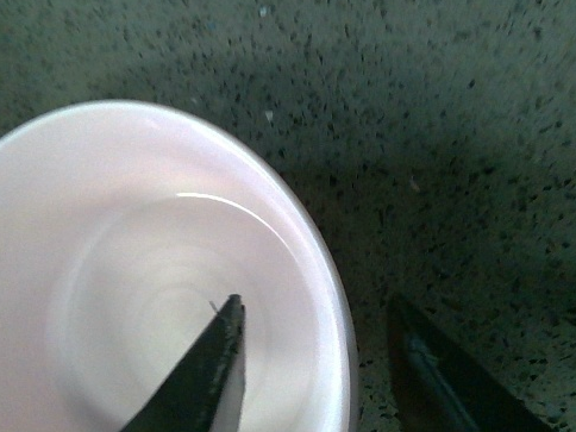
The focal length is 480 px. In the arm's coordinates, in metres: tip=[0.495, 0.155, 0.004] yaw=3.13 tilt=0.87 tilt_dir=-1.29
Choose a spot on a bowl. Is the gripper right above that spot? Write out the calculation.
Bowl: at (77, 257)
Going straight down, the gripper lands at: (338, 315)
Error right in the image ≈ -0.078 m
Error up in the image ≈ 0.017 m
Image right, in the arm's axes = (cos(yaw), sin(yaw)) = (cos(3.13), sin(3.13)) = (-1.000, 0.012)
Image up, in the arm's axes = (-sin(yaw), cos(yaw)) = (-0.012, -1.000)
Move = error right · image right + error up · image up = -0.078 · (-1.000, 0.012) + 0.017 · (-0.012, -1.000) = (0.078, -0.018) m
Target = tip + move = (0.495, 0.155) + (0.078, -0.018) = (0.573, 0.137) m
Distance to move = √(0.078² + (-0.018)²) = 0.080 m
Lined up (within 0.02 m)? 0.080 ≥ 0.02, so no
